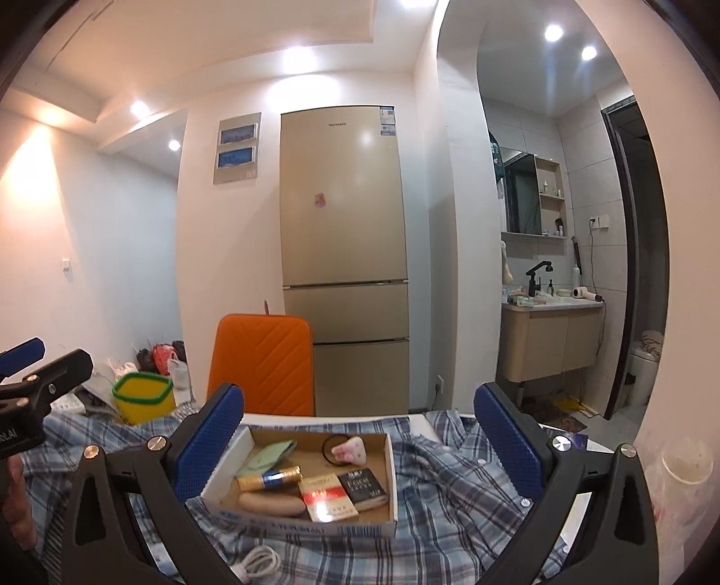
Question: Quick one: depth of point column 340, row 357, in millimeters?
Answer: 1153 millimeters.

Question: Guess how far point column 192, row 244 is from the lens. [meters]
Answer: 1.561 meters.

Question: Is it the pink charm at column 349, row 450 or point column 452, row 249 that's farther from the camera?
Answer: Point column 452, row 249.

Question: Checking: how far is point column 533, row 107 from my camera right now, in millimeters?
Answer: 1421 millimeters.

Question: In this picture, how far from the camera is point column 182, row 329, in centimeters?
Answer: 163.6 centimeters.

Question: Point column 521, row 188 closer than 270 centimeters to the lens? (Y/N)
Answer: Y.

